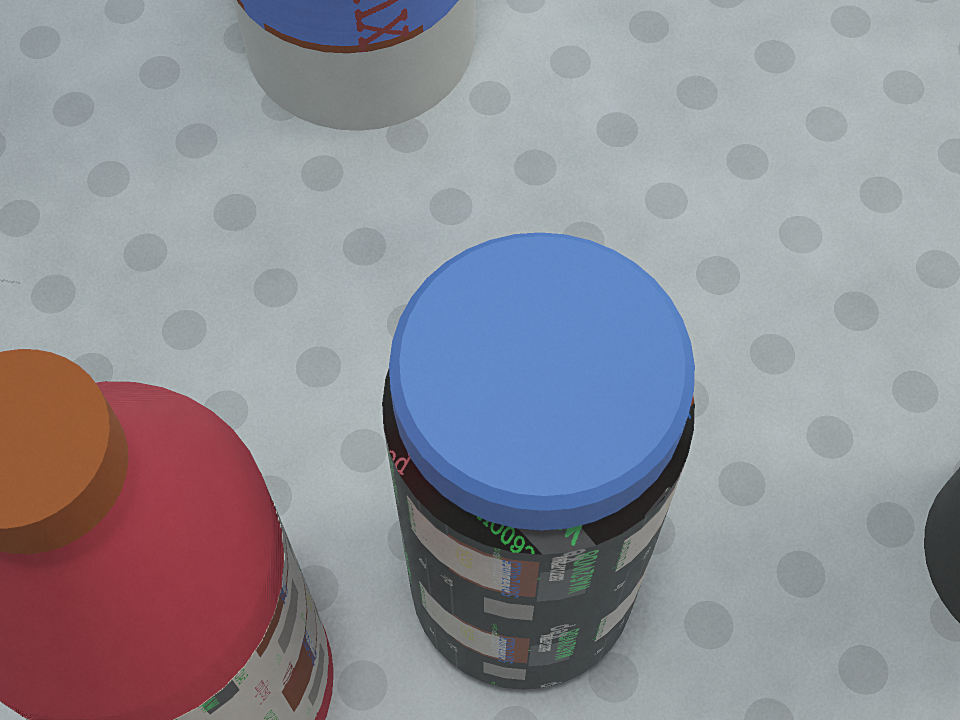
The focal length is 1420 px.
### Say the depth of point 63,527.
about 0.220 m

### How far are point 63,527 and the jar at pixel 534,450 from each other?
about 0.081 m

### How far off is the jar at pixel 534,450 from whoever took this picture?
about 0.250 m

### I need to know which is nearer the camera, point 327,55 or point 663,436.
point 663,436

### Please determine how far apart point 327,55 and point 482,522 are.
about 0.201 m

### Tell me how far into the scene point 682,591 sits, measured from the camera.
about 0.388 m

